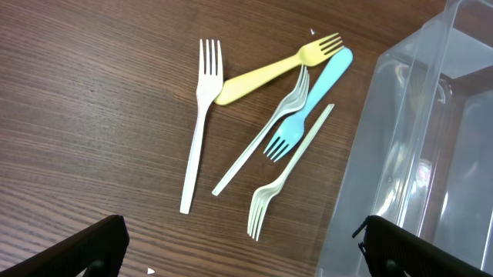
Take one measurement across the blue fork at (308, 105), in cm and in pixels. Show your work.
Actual size ~ 15.5 cm
Opposite edges: (271, 159), (348, 49)
Apparent size = sqrt((348 - 271)**2 + (159 - 49)**2) = 134 px
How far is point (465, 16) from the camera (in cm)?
22.5
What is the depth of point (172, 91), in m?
0.251
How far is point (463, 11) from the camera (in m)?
0.219
